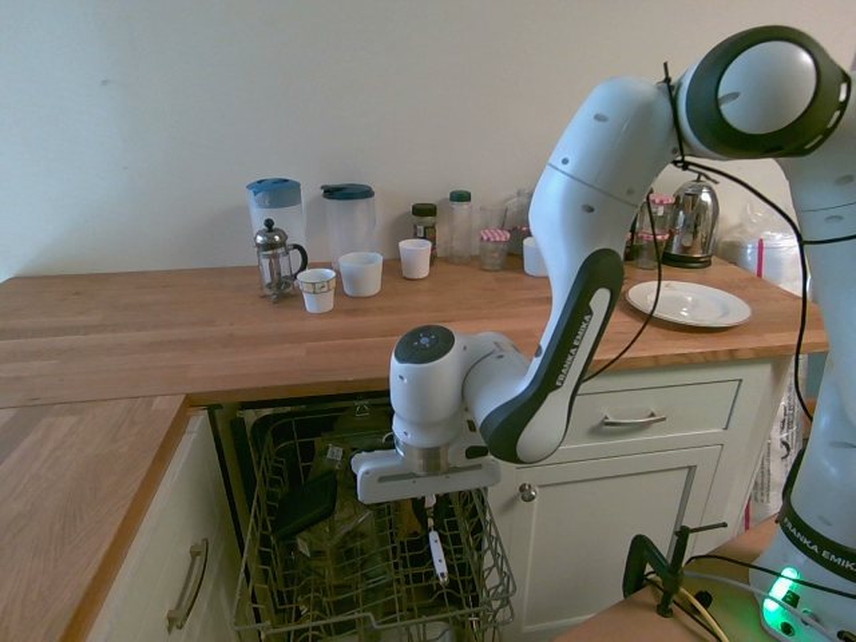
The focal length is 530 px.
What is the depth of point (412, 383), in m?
0.60
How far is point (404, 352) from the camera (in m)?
0.61
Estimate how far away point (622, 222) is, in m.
0.55
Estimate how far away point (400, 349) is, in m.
0.62
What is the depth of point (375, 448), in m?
0.70
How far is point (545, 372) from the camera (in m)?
0.56
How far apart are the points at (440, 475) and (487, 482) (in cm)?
7.0
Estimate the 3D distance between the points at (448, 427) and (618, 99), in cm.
40.2
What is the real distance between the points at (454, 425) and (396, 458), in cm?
9.7
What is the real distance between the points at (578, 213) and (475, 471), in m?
0.38
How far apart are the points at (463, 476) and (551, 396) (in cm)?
22.4
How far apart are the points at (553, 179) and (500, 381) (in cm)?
22.8
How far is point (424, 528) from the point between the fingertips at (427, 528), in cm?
2.1
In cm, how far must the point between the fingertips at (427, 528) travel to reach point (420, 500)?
8.2
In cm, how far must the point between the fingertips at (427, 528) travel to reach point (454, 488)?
11.4
